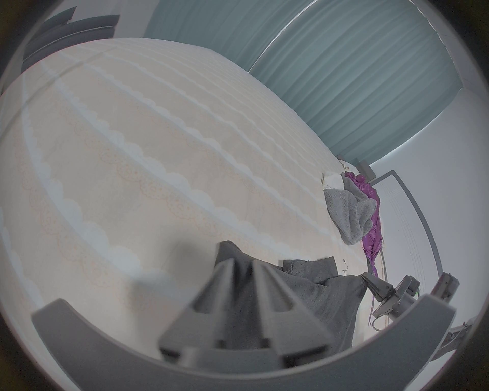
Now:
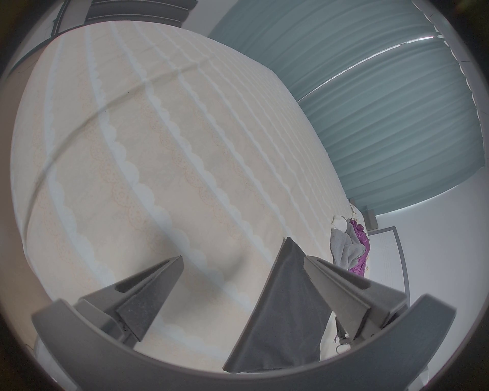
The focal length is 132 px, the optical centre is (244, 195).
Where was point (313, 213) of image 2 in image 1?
[286, 174]
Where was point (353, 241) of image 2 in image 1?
[358, 198]
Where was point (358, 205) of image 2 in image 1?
[349, 159]
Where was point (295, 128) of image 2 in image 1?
[237, 85]
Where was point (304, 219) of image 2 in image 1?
[267, 185]
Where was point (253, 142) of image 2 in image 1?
[139, 100]
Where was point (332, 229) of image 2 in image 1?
[325, 190]
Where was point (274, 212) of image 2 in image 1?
[173, 189]
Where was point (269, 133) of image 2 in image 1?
[179, 87]
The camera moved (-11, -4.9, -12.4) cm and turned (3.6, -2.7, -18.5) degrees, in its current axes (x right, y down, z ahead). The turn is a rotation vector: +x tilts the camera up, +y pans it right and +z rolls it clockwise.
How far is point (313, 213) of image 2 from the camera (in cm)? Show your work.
Same point in image 1: (286, 174)
Lens distortion: too large to triangulate
Depth: about 36.6 cm
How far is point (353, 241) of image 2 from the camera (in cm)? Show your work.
Same point in image 1: (358, 198)
Lens distortion: too large to triangulate
Depth: about 42.3 cm
